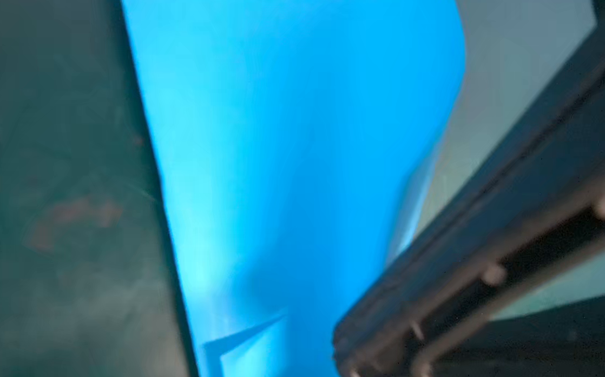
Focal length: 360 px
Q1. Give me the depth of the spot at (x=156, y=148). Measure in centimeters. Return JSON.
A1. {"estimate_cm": 8.2}

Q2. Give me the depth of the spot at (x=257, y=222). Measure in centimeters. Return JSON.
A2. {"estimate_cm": 9.2}

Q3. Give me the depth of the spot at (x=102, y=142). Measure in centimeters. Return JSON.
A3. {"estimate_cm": 7.8}

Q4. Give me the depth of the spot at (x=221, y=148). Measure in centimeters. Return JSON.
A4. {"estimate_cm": 8.8}

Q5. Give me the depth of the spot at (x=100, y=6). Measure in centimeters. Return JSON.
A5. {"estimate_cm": 8.0}

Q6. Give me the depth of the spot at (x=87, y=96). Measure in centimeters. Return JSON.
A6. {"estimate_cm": 7.7}

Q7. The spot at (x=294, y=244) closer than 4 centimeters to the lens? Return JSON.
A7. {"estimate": false}

